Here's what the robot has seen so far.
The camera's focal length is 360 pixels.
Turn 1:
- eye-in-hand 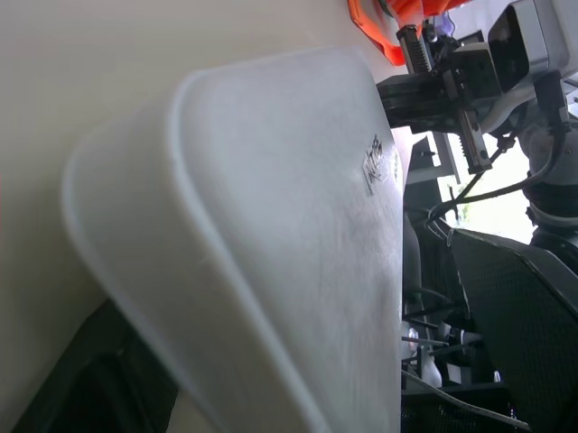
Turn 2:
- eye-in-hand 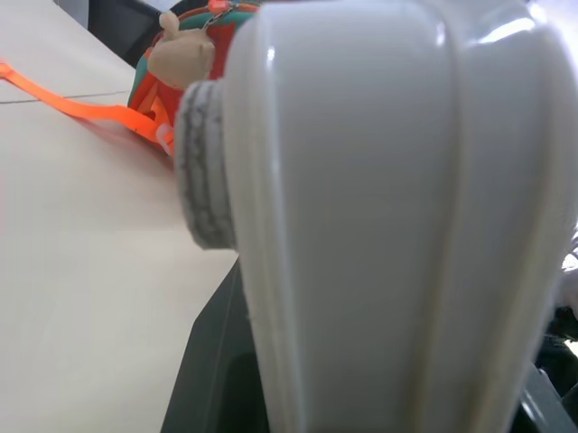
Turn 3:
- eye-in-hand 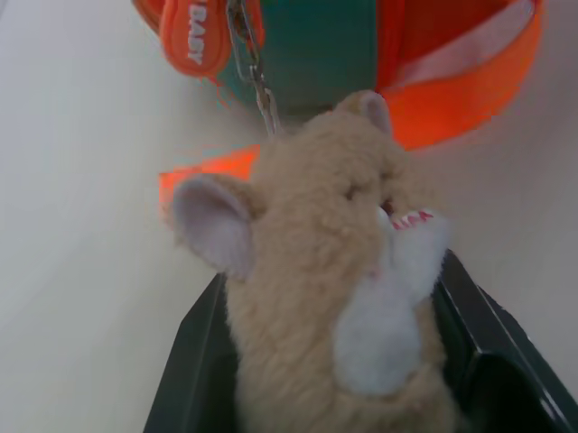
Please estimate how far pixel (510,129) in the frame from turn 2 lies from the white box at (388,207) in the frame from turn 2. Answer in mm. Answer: Somewhere around 18 millimetres.
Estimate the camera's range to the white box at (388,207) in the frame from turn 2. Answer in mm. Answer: The camera is 49 millimetres from the white box at (388,207) in the frame from turn 2.
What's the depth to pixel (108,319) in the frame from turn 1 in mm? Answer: Depth: 62 millimetres.
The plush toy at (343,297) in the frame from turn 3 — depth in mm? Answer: The plush toy at (343,297) in the frame from turn 3 sits about 59 millimetres away.
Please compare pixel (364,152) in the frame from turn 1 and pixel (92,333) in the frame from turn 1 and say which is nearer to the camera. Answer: That's pixel (92,333) in the frame from turn 1.
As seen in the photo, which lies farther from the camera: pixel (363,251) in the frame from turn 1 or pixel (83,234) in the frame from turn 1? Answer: Pixel (363,251) in the frame from turn 1.
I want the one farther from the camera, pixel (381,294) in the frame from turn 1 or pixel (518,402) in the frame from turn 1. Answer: I think pixel (381,294) in the frame from turn 1.
